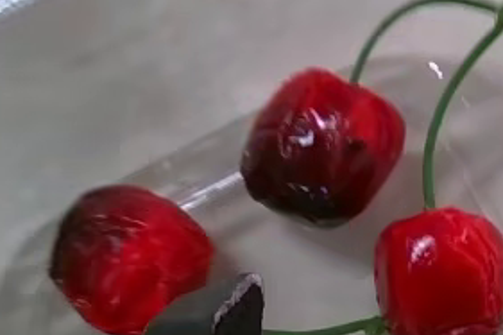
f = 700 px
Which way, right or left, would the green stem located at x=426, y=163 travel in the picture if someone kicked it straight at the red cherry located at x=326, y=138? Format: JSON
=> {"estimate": "left"}
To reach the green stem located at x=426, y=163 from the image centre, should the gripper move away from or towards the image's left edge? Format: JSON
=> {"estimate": "away from"}
